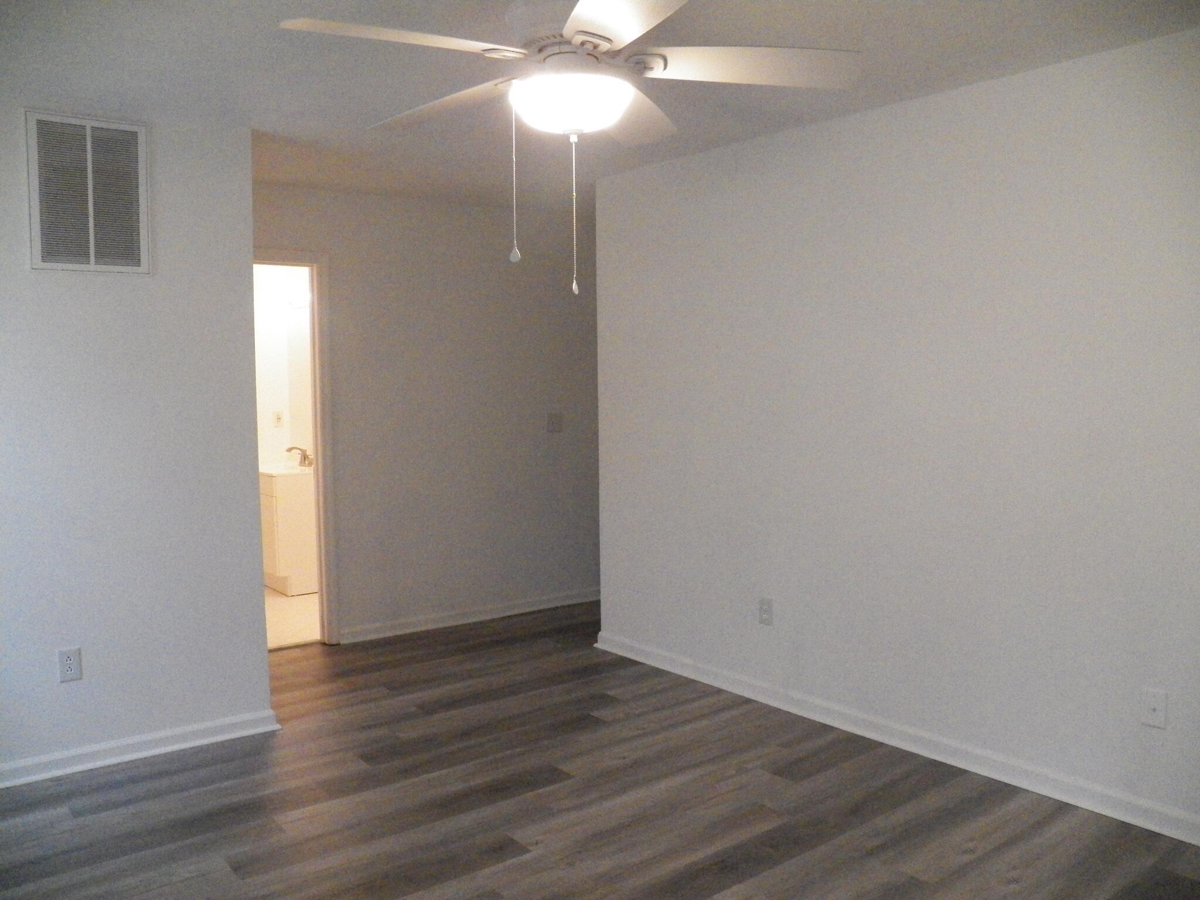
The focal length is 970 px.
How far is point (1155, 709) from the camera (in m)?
2.977
